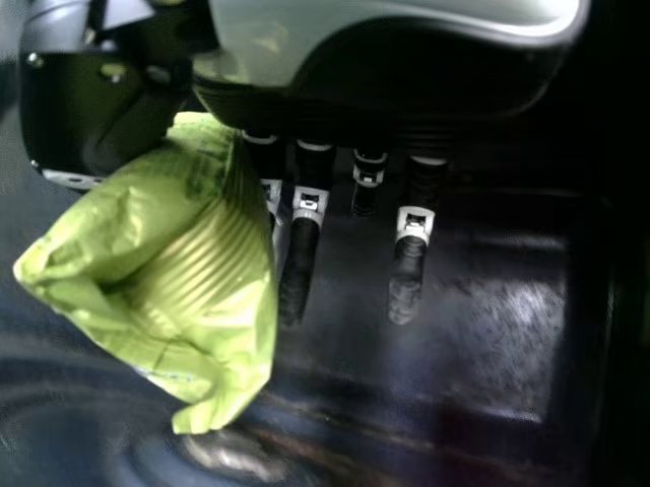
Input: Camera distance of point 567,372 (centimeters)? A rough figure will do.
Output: 20 centimeters
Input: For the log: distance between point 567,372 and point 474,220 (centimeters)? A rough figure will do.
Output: 13 centimeters
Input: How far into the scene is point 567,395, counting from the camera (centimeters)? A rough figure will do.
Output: 19 centimeters
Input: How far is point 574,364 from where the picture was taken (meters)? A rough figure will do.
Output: 0.20 meters
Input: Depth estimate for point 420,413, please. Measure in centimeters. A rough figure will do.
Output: 23 centimeters
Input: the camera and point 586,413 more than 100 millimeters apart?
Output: Yes
